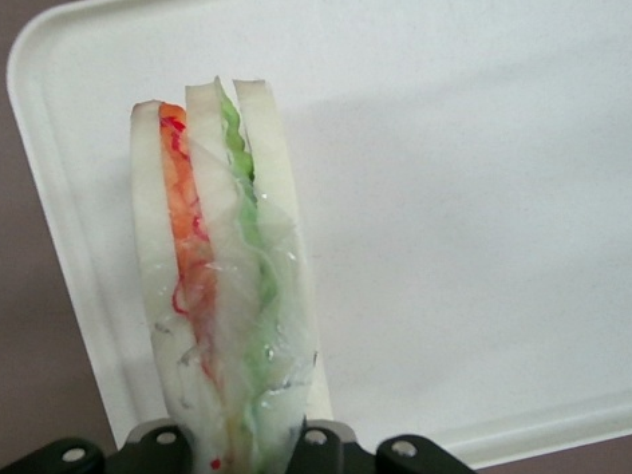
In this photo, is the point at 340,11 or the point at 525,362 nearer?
the point at 340,11

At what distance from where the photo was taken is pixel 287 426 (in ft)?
0.417

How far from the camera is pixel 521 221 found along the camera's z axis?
26.7 centimetres

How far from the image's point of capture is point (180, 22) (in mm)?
237

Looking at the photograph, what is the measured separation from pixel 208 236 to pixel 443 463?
84 mm

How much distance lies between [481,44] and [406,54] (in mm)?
36

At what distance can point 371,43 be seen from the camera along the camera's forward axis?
246 millimetres

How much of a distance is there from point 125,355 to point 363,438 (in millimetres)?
133

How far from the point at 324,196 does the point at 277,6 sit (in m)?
0.092

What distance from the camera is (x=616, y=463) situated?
0.975 feet

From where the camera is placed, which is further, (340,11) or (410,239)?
(410,239)

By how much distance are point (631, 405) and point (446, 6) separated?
0.761 feet

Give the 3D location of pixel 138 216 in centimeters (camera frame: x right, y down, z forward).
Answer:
(-5.3, -0.6, 15.1)

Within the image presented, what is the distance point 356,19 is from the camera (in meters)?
0.243

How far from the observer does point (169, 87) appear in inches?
9.50

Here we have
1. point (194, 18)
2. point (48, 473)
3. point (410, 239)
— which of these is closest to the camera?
point (48, 473)

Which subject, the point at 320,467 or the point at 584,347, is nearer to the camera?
the point at 320,467

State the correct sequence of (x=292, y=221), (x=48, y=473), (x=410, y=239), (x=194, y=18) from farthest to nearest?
(x=410, y=239)
(x=194, y=18)
(x=292, y=221)
(x=48, y=473)

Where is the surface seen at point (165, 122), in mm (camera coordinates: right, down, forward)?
(-49, -37, 166)

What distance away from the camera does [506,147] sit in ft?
0.853

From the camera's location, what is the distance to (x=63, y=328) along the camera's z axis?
0.260m

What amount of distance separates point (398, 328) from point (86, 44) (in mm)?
206

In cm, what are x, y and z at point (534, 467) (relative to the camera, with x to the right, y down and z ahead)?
(12.1, 12.8, 29.4)
